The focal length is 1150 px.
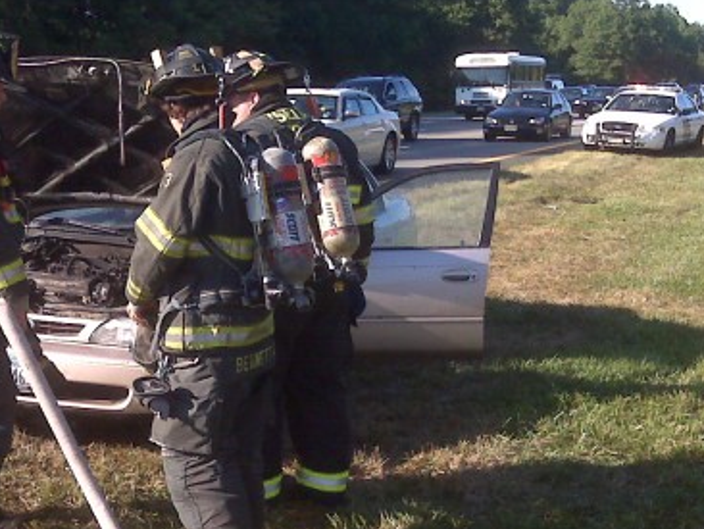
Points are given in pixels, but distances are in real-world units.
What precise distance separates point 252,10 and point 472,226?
4307 centimetres

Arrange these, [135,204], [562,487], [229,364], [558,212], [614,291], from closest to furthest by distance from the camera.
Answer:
[229,364] < [562,487] < [135,204] < [614,291] < [558,212]

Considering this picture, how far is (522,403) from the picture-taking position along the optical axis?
18.8 feet

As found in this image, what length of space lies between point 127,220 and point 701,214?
9597mm

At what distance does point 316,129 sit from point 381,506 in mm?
1478

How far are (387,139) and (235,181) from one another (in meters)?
16.0

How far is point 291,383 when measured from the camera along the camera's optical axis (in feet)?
14.5

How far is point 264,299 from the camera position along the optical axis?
3555 millimetres

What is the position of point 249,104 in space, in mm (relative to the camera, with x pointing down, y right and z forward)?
(-537, -347, 3869)

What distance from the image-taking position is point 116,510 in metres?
4.33

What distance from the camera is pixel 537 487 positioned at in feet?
15.4

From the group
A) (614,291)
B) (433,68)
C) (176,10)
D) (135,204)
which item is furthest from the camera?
(433,68)

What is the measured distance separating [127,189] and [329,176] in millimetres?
2508

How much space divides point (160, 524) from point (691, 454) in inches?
93.4

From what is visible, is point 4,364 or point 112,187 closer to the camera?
point 4,364

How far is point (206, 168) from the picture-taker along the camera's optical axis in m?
3.44

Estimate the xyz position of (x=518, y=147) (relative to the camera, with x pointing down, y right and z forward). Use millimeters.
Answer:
(-2699, 3825, 26714)

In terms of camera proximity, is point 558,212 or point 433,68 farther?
point 433,68

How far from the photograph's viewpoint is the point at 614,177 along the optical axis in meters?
18.1

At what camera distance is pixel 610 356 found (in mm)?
6682

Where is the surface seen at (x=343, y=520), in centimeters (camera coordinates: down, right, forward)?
(96, -3, 427)

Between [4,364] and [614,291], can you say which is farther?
[614,291]

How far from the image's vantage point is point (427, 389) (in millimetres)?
6001
